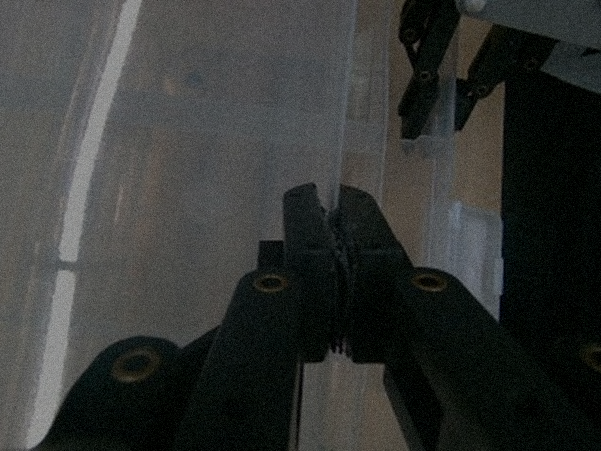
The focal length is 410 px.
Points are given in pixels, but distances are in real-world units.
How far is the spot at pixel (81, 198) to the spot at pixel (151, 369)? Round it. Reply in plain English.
Straight-line distance, the spot at pixel (81, 198) to the spot at pixel (151, 369): 19cm.
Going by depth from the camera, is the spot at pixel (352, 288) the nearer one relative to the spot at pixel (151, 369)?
No.
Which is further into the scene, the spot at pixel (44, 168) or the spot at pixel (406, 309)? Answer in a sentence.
Between the spot at pixel (44, 168) and the spot at pixel (406, 309), the greater distance from the camera belongs to the spot at pixel (44, 168).
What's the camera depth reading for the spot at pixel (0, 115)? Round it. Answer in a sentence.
In camera coordinates, the spot at pixel (0, 115) has a depth of 22cm.
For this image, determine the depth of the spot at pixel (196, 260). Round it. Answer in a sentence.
The spot at pixel (196, 260) sits 22cm from the camera.
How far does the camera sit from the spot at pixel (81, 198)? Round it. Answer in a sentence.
Relative to the camera, the spot at pixel (81, 198) sits at a depth of 22cm.
